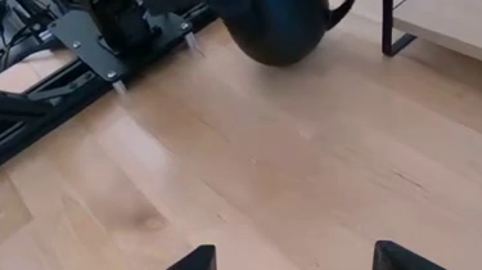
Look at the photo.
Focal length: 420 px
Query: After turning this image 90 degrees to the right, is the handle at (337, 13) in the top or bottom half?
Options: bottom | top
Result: bottom
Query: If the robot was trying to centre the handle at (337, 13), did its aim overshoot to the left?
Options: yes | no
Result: yes
